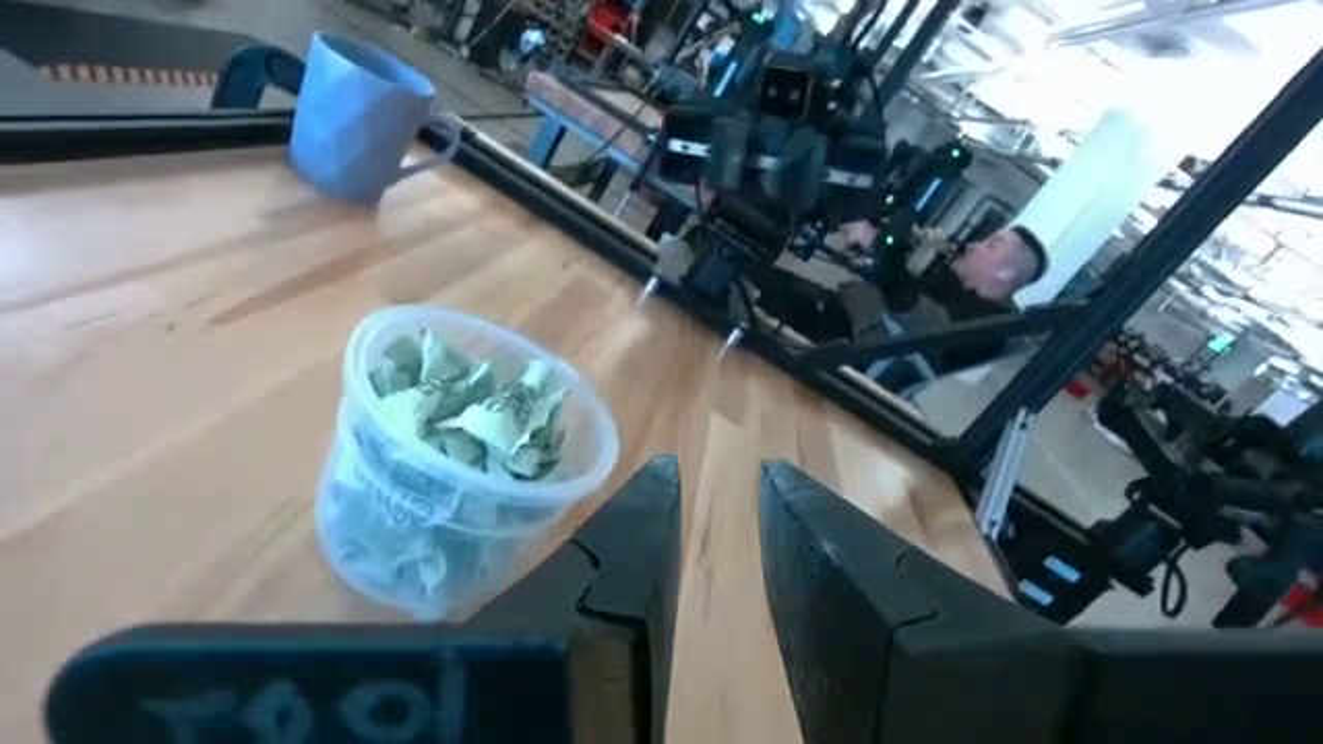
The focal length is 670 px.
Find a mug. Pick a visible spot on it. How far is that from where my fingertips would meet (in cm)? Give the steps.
Where the fingertips would meet: pixel (728, 495), depth ≈ 11.0 cm
Mug: pixel (364, 94), depth ≈ 47.0 cm
Ahead = object depth - fingertip depth = 47.0 - 11.0 = 36.0 cm
Right of the fingertips ≈ -22.3 cm
Down from the fingertips ≈ -22.0 cm
Straight-line distance = √(ahead² + right² + down²) = √(36.0² + (-22.3)² + (-22.0)²) = 47.7 cm
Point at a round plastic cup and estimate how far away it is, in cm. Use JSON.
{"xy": [428, 523], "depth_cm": 21.5}
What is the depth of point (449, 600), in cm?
25.0
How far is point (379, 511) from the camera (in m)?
0.213
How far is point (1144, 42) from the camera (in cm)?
395.4
